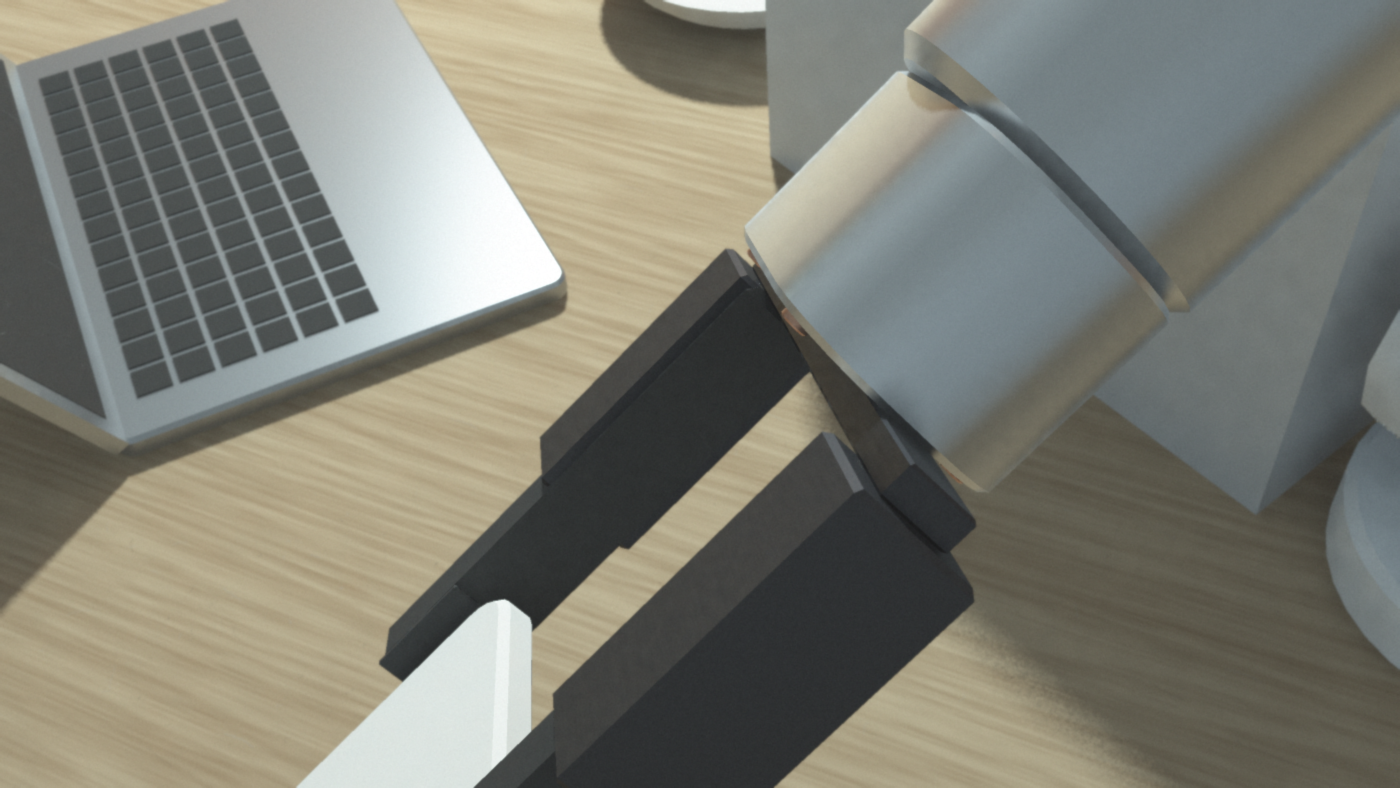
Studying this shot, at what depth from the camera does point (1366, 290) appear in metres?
0.533

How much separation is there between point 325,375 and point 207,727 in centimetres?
17.1

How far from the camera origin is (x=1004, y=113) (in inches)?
8.07

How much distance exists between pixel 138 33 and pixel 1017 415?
76.6 cm

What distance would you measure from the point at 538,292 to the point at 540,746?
0.504 m

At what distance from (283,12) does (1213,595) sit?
1.936 feet

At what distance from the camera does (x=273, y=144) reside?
0.779 metres

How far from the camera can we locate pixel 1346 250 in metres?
0.500

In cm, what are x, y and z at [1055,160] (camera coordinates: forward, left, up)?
(20.3, -4.7, 3.1)

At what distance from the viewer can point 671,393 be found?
0.276 meters

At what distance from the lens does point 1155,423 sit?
24.71 inches

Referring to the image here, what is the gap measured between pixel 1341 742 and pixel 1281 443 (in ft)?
0.362

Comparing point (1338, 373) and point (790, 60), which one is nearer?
point (1338, 373)

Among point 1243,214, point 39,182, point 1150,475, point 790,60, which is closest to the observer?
point 1243,214

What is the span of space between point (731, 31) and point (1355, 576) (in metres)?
0.449

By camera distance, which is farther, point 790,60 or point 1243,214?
point 790,60

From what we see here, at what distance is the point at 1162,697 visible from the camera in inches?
21.81

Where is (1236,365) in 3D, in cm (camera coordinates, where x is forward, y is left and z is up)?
(57.0, -20.1, 1.1)

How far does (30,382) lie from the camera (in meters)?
0.616

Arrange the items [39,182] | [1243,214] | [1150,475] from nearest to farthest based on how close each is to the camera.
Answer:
1. [1243,214]
2. [1150,475]
3. [39,182]

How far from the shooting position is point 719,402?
0.912 ft

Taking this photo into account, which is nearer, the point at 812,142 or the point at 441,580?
the point at 441,580

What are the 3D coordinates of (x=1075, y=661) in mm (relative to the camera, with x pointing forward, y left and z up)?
(566, -139, -99)
